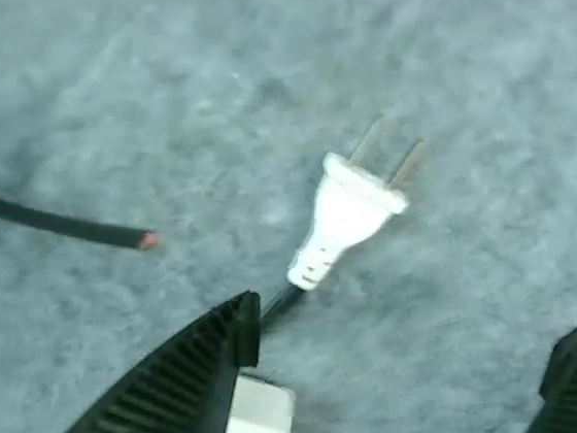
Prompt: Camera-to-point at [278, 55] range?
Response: Looking through the camera, the point at [278, 55] is about 11.8cm away.

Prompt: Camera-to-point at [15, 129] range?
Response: Looking through the camera, the point at [15, 129] is about 13.0cm away.

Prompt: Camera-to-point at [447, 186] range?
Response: Looking through the camera, the point at [447, 186] is about 13.2cm away.

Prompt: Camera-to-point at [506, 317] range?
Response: Looking through the camera, the point at [506, 317] is about 14.8cm away.

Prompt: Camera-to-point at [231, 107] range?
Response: Looking through the camera, the point at [231, 107] is about 12.4cm away.

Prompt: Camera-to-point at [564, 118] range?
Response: Looking through the camera, the point at [564, 118] is about 12.3cm away.

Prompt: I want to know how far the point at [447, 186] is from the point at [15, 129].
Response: Measured in 3D, the distance from the point at [447, 186] to the point at [15, 129] is 12.2cm.

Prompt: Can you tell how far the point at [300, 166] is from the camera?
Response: The estimated depth of the point at [300, 166] from the camera is 13.0cm.

